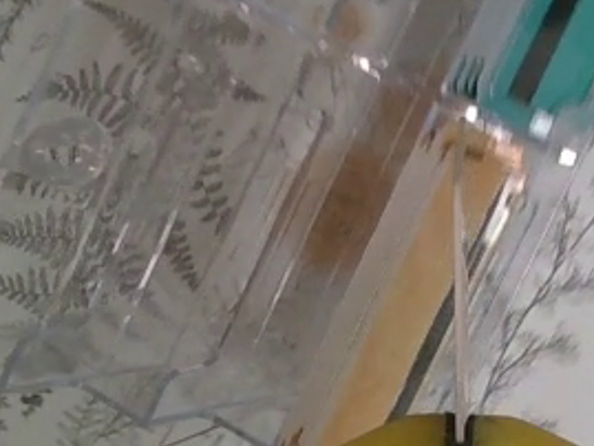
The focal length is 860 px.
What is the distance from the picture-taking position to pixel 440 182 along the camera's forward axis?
203mm

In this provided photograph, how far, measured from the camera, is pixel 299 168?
27.8 cm

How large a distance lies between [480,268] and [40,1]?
186 millimetres

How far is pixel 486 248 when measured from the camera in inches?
9.89

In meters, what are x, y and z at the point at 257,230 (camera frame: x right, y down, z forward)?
(-0.012, 0.002, 0.285)

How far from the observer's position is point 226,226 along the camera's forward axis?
11.42 inches

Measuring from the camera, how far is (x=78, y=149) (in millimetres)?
314

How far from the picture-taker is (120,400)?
30.9 centimetres

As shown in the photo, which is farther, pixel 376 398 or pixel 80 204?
pixel 80 204

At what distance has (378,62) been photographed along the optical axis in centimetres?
26.3

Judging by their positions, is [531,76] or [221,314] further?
[221,314]

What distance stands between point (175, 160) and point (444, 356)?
0.11 metres

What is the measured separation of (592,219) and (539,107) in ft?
0.14

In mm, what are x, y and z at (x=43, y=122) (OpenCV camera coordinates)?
(-89, -36, 321)

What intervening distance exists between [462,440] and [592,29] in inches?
6.34

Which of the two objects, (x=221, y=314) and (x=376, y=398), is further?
(x=221, y=314)

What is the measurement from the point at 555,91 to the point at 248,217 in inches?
4.45

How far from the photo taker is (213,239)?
0.959ft

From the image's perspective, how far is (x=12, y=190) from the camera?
0.33 meters

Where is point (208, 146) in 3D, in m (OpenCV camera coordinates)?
(-0.028, -0.026, 0.292)

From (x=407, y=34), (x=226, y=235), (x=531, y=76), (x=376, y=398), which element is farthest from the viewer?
(x=226, y=235)

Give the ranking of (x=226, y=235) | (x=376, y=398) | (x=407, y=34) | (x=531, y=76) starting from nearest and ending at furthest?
(x=531, y=76) → (x=376, y=398) → (x=407, y=34) → (x=226, y=235)
